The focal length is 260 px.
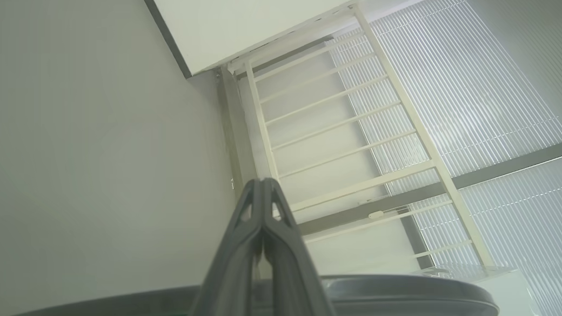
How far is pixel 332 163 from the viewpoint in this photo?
1.439 m

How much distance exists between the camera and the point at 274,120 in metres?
1.577

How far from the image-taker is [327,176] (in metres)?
1.429

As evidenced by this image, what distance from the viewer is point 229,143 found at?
1556 millimetres

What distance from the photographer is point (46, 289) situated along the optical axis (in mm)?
450

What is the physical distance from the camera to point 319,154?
147.7 centimetres

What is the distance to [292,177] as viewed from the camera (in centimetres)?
148.1

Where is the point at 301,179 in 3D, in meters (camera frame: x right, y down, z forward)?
(0.117, 0.120, 1.464)

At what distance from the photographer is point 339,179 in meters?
1.410

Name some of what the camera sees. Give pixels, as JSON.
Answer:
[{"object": "blinds", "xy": [491, 112]}]
